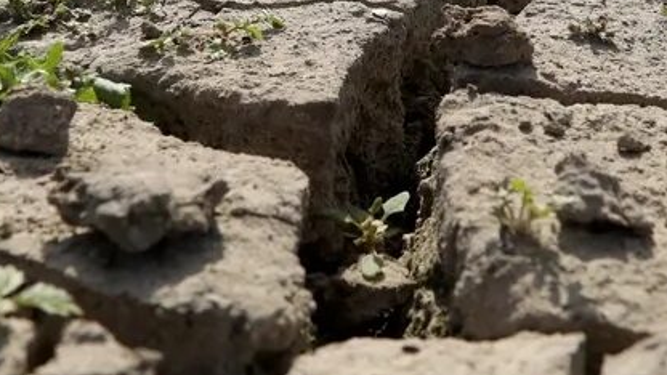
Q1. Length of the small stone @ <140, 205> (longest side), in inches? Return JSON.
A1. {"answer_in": 3}

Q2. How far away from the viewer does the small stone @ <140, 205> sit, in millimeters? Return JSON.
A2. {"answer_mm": 532}

